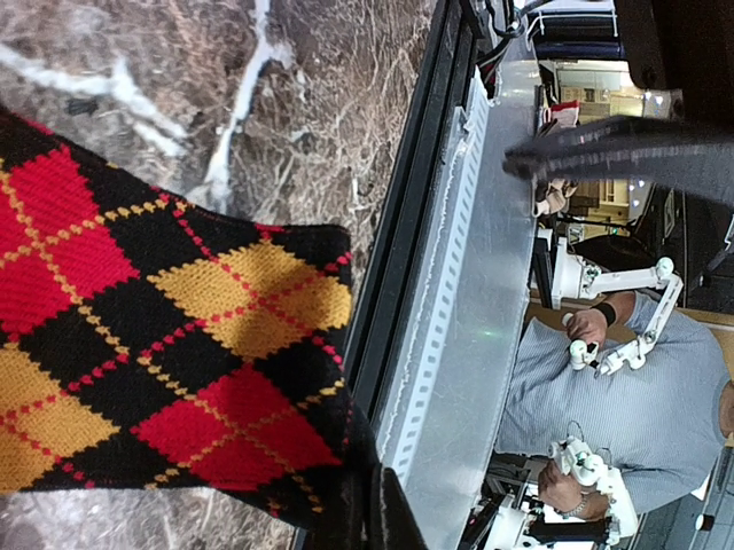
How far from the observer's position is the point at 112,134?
80 millimetres

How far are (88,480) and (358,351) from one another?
0.460ft

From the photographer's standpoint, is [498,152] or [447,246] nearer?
[447,246]

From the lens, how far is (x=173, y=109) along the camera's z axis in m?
0.09

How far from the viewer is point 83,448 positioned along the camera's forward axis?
0.07m

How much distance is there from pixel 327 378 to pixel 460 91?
0.26 metres

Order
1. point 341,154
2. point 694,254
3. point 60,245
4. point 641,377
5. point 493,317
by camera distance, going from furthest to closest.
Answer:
point 694,254 → point 641,377 → point 493,317 → point 341,154 → point 60,245

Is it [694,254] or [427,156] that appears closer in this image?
[427,156]

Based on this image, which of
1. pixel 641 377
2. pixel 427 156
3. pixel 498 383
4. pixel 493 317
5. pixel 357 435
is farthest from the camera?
pixel 641 377

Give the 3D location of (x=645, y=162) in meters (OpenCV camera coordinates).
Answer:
(0.064, -0.025, 0.069)

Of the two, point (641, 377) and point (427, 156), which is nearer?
point (427, 156)

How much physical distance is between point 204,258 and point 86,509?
0.08 metres

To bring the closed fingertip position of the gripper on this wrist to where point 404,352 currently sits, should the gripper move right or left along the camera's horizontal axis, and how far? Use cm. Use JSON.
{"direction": "right", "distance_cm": 2.6}

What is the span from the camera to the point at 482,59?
1.027 ft

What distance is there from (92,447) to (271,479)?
44 mm

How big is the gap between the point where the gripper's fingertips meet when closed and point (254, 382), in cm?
3.8

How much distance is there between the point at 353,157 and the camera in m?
0.17

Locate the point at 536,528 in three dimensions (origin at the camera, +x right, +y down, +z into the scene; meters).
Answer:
(0.428, 0.604, 0.743)

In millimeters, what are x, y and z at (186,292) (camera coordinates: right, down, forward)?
(-42, 4, 91)

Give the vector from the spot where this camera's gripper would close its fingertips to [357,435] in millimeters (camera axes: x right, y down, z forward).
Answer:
(-2, -13, 1)

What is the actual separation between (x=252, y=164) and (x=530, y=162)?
84 mm

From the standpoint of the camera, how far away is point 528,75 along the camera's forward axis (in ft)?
1.70

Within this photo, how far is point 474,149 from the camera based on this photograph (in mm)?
299

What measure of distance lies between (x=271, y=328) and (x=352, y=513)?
51 millimetres

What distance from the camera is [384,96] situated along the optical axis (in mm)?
184

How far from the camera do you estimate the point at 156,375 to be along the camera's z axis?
0.271 ft

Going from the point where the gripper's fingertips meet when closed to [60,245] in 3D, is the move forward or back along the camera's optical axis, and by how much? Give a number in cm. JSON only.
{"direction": "back", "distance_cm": 2.4}
